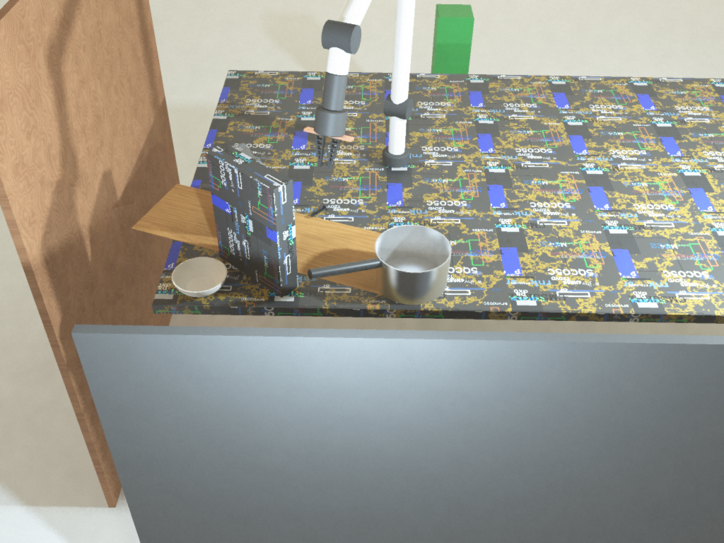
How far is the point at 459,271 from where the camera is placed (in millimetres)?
1777

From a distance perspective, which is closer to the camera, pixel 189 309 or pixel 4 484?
pixel 189 309

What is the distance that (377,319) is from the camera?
9.114 ft

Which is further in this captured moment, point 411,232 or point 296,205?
point 296,205

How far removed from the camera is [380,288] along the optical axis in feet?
5.61

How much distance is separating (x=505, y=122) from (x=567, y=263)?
2.185 feet

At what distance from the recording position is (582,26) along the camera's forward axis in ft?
15.86

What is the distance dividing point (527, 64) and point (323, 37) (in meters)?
3.16

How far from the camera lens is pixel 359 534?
1625 millimetres

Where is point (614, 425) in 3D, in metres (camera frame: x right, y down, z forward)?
(0.455, 0.279, 1.381)

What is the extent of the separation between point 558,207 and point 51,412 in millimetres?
1679

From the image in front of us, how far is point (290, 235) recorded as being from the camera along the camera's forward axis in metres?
1.62

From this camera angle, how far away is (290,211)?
158.5 centimetres

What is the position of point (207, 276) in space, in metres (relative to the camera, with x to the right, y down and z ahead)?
(-0.352, 0.012, 1.746)

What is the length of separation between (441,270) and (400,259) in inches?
6.76

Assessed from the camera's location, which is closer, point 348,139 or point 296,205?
point 348,139

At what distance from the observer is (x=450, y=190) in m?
2.03
